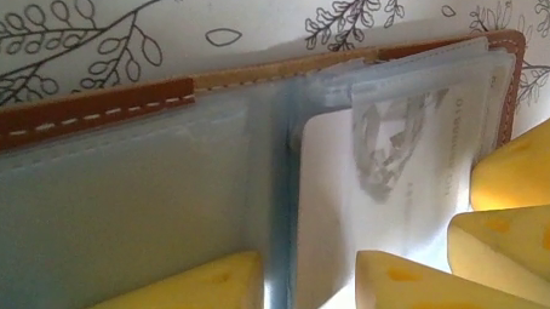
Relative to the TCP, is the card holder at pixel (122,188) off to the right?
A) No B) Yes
A
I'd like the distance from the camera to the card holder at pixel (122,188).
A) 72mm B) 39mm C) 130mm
A
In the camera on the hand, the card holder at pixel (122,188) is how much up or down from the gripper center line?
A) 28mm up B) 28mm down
A
